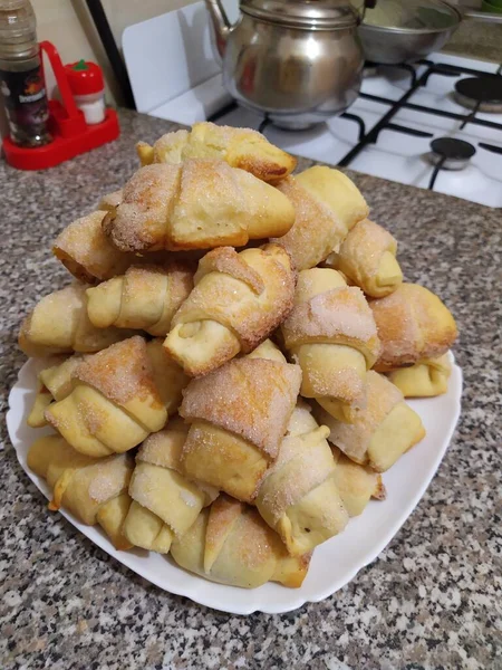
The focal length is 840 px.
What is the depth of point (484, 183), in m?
0.932
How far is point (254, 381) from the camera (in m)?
0.439
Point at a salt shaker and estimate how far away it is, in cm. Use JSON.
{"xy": [87, 89], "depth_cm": 87.7}
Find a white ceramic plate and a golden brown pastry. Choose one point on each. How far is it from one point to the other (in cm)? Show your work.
White ceramic plate: at (325, 557), depth: about 47.7 cm
Golden brown pastry: at (196, 209), depth: about 44.0 cm
Difference in the image plane: about 20.4 cm
Depth difference = 47.7 - 44.0 = 3.7 cm
Total distance = sqrt(difference in the image plane^2 + depth difference^2) = sqrt(20.4^2 + 3.7^2) = 20.7 cm
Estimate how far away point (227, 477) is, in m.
0.437
